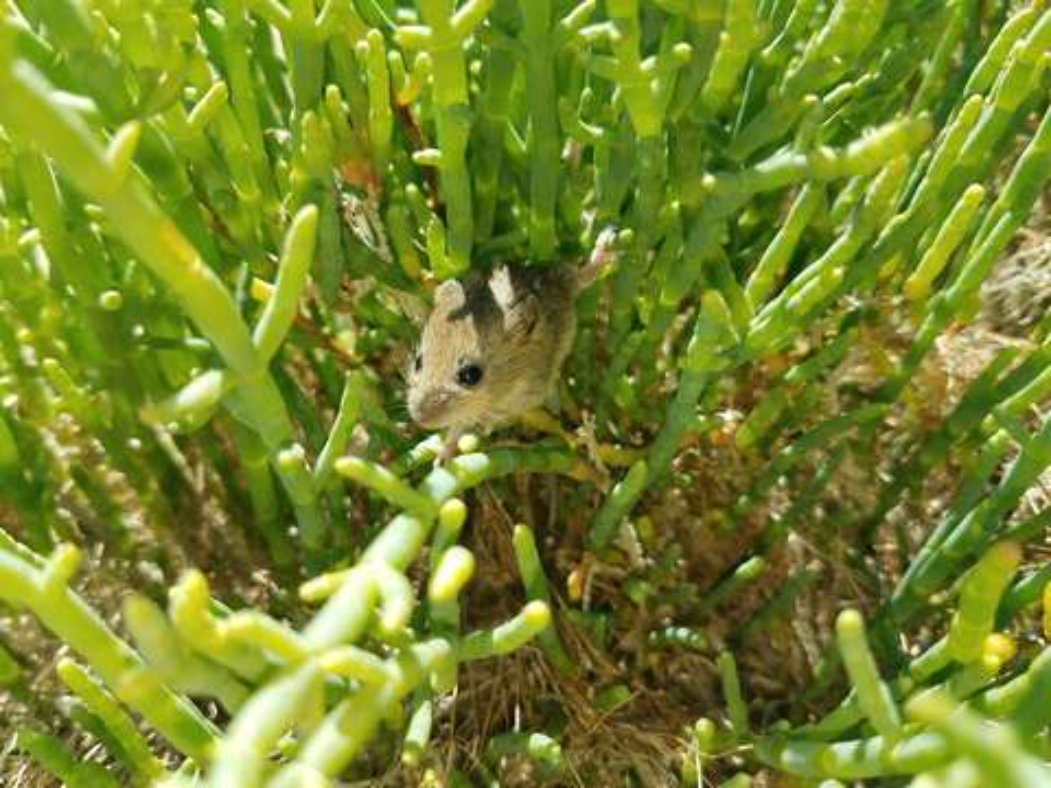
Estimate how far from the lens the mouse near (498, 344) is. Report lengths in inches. 20.1 in
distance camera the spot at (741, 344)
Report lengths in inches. 18.8 in
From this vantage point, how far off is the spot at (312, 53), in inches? 18.2 in
